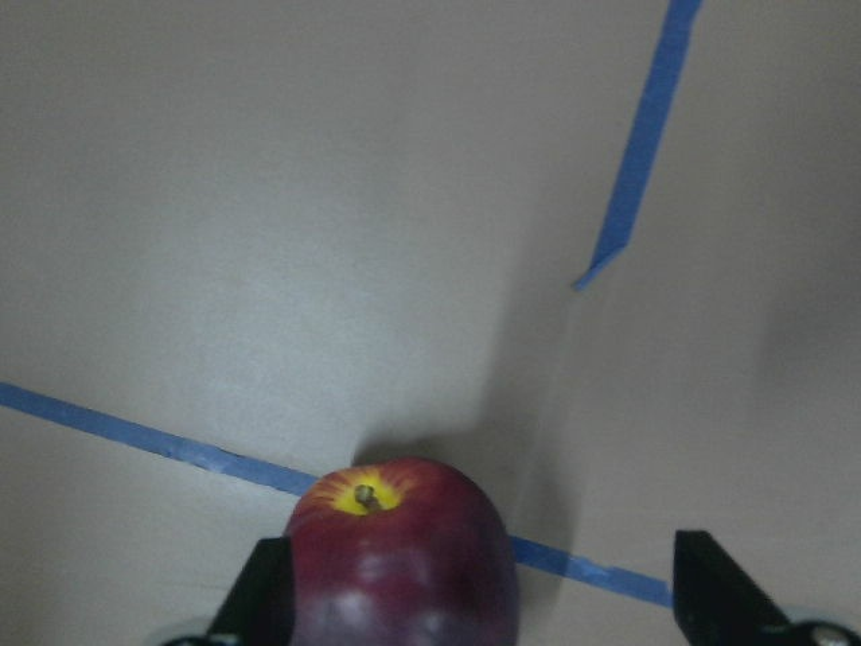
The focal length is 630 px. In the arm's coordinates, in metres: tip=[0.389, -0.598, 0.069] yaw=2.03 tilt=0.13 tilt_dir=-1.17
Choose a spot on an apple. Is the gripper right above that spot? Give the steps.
Apple: at (405, 557)
Spot straight below the gripper: (486, 495)
Error right in the image: about -0.021 m
Error up in the image: about -0.008 m
Image right, in the arm's axes = (cos(yaw), sin(yaw)) = (cos(2.03), sin(2.03)) = (-0.443, 0.896)
Image up, in the arm's axes = (-sin(yaw), cos(yaw)) = (-0.896, -0.443)
Move = error right * image right + error up * image up = -0.021 * (-0.443, 0.896) + (-0.008) * (-0.896, -0.443) = (0.016, -0.015) m
Goal = tip + move = (0.389, -0.598) + (0.016, -0.015) = (0.405, -0.613) m
Distance to move = sqrt(0.016^2 + (-0.015)^2) = 0.022 m
Lined up (within 0.02 m)? 0.022 >= 0.02, so no
